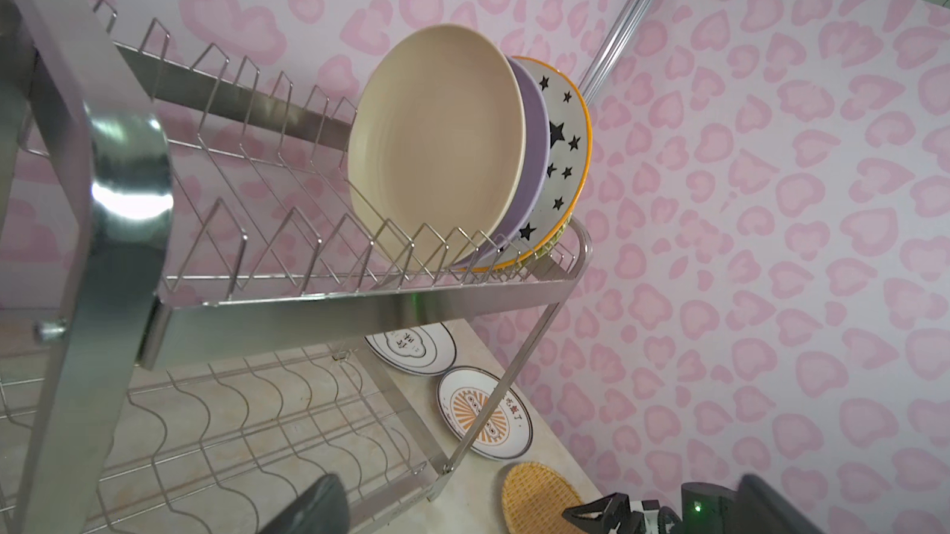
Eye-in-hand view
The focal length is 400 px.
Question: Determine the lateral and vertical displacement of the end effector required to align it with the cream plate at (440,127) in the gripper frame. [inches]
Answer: 3.1 inches left, 1.2 inches up

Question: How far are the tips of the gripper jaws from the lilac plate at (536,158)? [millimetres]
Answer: 276 millimetres

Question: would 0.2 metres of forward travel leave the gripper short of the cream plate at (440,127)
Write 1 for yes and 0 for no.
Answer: 1

